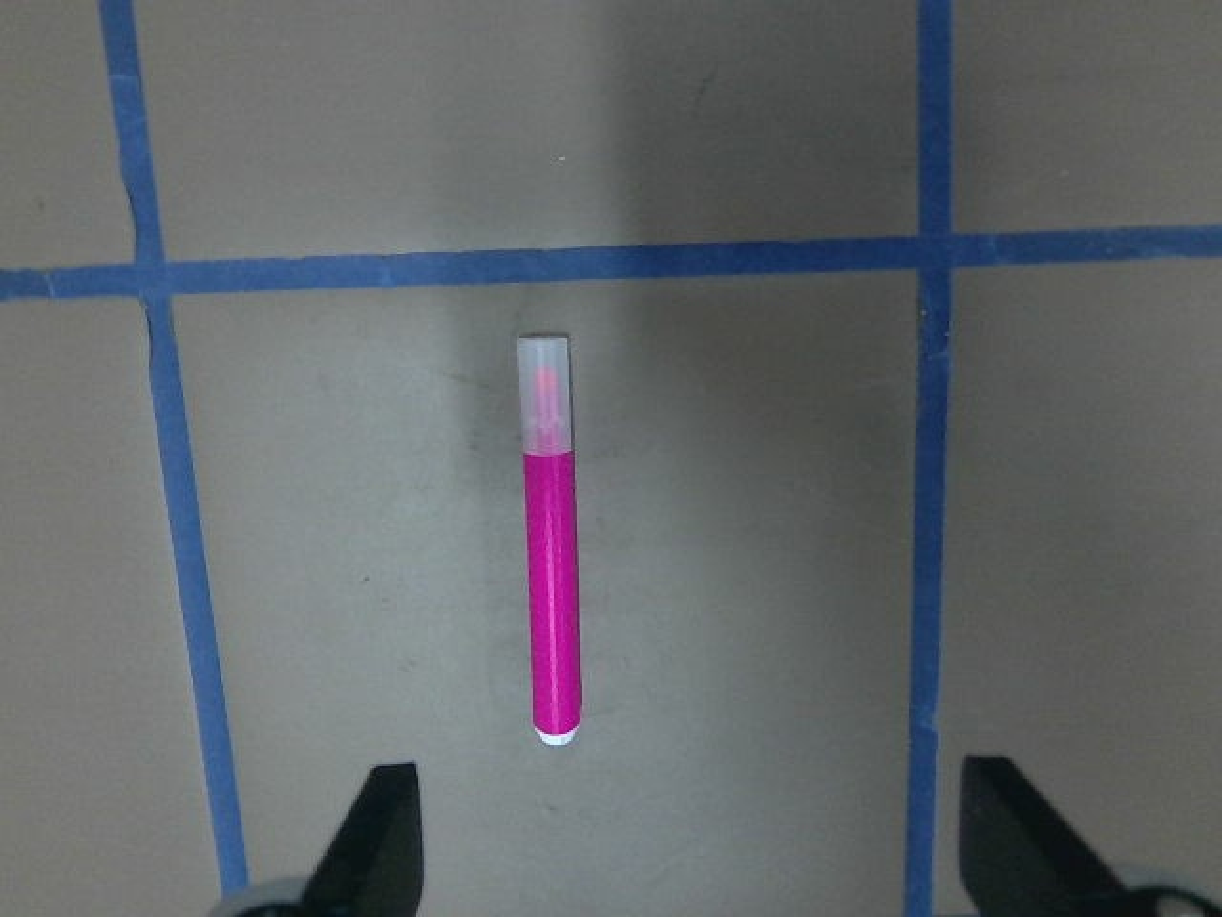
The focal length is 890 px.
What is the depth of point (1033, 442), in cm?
28.6
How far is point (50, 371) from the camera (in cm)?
27.7
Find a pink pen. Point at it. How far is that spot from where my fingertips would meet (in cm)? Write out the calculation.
Where the fingertips would meet: pixel (684, 779), depth ≈ 16.0 cm
Pink pen: pixel (541, 354), depth ≈ 27.2 cm
Forward = object depth − fingertip depth = 27.2 − 16.0 = 11.2 cm
Right of the fingertips ≈ -3.5 cm
Down from the fingertips ≈ -9.1 cm
Total distance = √(forward² + right² + down²) = √(11.2² + (-3.5)² + (-9.1)²) = 14.8 cm
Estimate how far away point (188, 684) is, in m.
0.299
